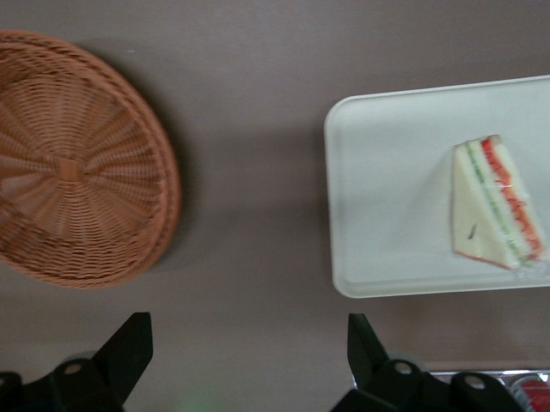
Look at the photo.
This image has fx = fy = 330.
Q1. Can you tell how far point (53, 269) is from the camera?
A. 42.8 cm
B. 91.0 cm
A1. A. 42.8 cm

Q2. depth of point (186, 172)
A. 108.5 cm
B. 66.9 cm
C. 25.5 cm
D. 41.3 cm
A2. D. 41.3 cm

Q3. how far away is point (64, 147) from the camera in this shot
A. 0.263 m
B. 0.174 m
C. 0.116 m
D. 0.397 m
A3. D. 0.397 m

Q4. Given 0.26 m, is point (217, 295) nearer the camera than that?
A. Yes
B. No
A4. B. No

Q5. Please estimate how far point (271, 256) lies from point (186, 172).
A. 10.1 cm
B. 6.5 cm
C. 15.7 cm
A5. C. 15.7 cm

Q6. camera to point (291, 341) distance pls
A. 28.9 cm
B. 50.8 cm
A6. B. 50.8 cm

